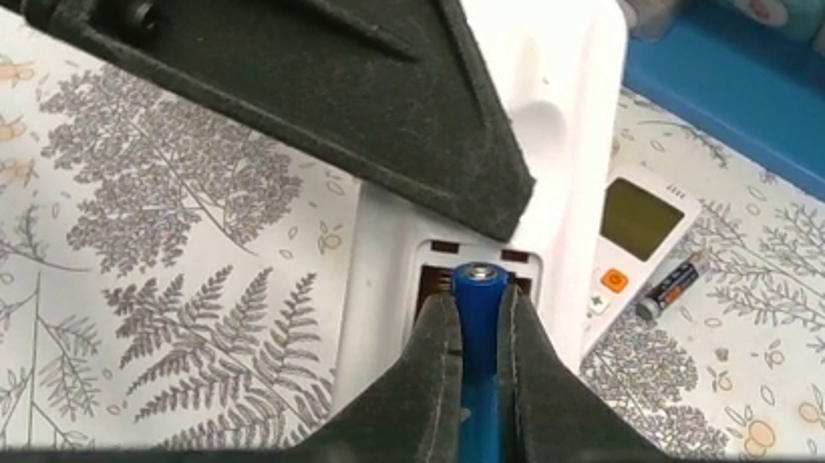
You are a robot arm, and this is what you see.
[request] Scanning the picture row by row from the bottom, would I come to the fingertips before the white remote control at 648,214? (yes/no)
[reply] yes
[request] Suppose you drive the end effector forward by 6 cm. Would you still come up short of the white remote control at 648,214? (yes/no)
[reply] yes
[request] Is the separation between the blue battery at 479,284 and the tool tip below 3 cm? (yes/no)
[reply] yes
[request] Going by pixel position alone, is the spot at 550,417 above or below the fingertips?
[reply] below
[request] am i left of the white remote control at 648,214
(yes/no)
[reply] yes
